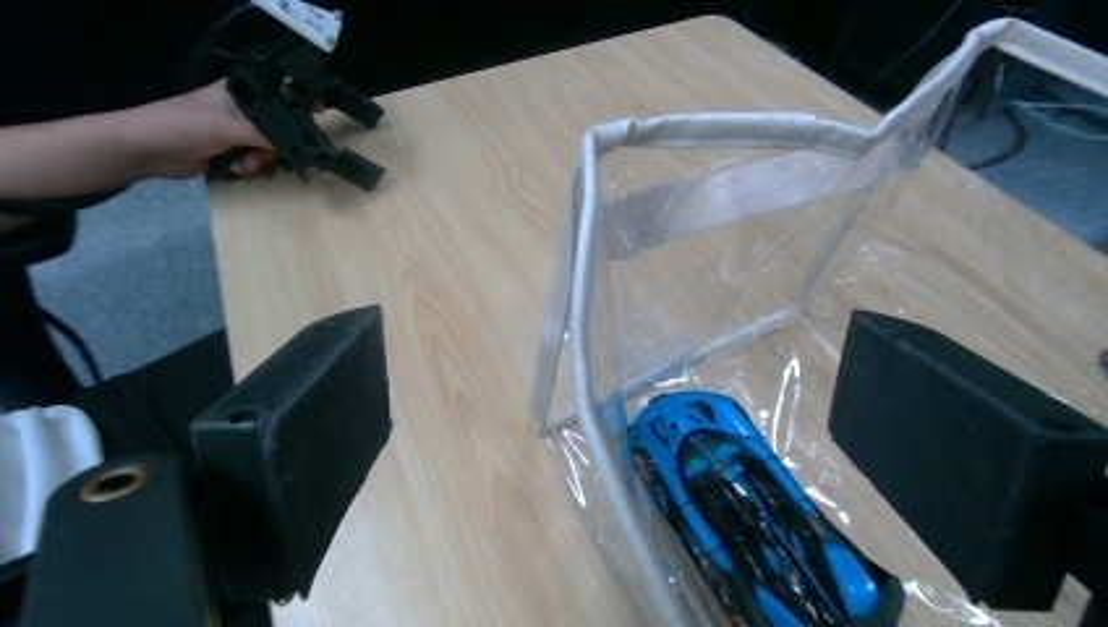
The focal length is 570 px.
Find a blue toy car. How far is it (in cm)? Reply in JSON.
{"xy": [790, 576], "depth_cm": 25.6}
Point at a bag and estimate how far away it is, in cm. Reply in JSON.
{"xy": [659, 288], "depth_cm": 40.7}
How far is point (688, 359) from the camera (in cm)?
36.9
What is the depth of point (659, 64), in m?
0.616
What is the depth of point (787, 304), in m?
0.397
